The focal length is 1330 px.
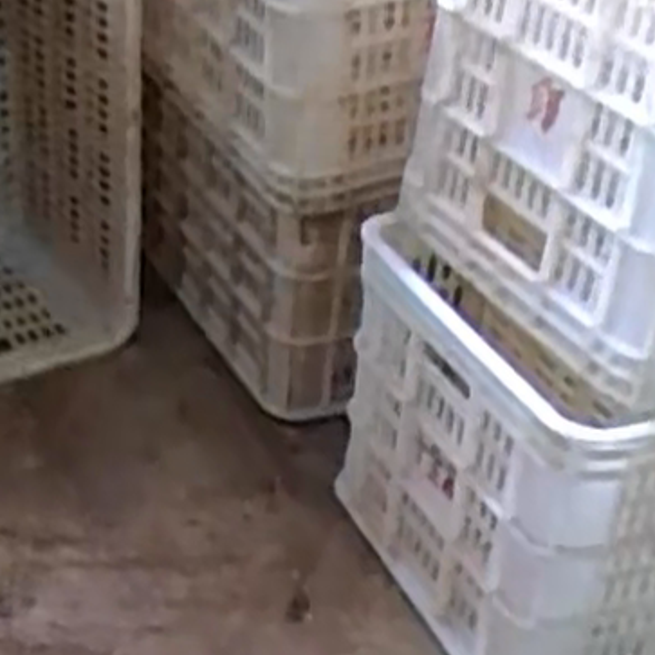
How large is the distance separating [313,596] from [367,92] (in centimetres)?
45.7

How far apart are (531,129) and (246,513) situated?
481mm

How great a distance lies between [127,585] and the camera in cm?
116.7

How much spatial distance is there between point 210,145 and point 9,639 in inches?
22.66

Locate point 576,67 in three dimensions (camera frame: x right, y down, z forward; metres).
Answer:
(0.172, -0.180, 0.974)

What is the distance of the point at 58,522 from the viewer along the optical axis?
1228 mm

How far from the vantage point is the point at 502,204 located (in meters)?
1.06

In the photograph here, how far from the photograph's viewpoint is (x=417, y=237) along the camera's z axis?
3.819 ft

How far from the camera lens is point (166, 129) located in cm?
152.9

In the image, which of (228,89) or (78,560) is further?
(228,89)

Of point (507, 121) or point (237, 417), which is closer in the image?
point (507, 121)

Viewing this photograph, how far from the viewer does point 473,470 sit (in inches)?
41.35

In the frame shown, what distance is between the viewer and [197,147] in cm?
146.4

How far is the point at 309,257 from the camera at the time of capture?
1.31 meters

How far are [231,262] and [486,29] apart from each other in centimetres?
48.2

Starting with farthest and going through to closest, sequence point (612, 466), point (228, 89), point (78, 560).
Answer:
point (228, 89) → point (78, 560) → point (612, 466)

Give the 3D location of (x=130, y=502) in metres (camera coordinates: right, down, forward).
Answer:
(-0.188, 0.167, 1.257)

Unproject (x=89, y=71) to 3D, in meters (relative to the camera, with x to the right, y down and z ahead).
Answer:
(-0.255, -0.272, 1.435)

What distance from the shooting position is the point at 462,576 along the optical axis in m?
1.12

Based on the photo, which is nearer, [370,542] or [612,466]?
[612,466]

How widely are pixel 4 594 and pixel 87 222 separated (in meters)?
0.54

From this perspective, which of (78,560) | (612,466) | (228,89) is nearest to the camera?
(612,466)

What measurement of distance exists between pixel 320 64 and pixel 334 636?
1.615 ft
